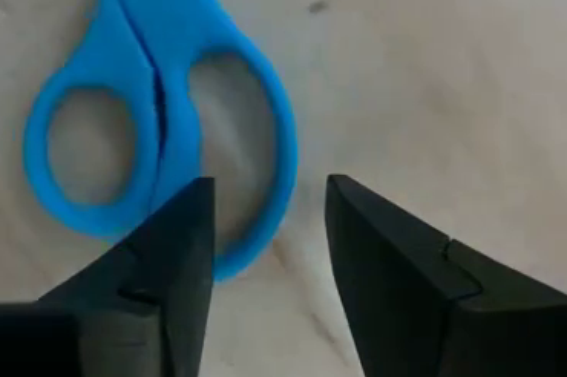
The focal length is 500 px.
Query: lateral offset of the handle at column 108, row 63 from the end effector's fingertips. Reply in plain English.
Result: It comes to 1.5 inches left.
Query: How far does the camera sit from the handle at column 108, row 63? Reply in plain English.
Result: 4.1 inches from the camera.
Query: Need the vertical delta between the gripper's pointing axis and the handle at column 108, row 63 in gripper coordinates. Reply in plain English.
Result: Go 1.2 inches up.
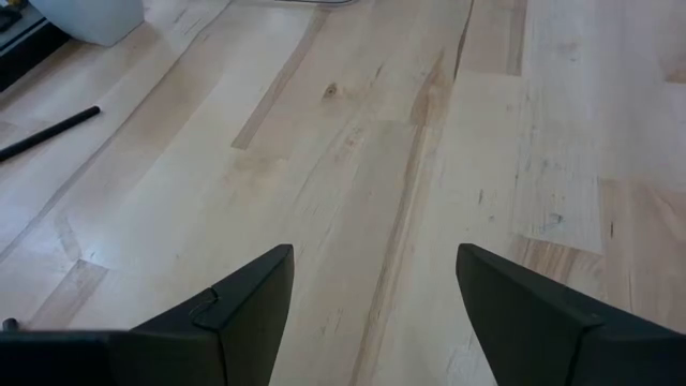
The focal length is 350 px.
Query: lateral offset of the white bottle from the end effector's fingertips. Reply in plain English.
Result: It comes to 9.0 inches left.
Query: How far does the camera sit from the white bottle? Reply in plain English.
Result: 11.9 inches from the camera.
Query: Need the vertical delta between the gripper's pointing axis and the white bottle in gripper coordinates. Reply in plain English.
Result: Go 3.9 inches up.
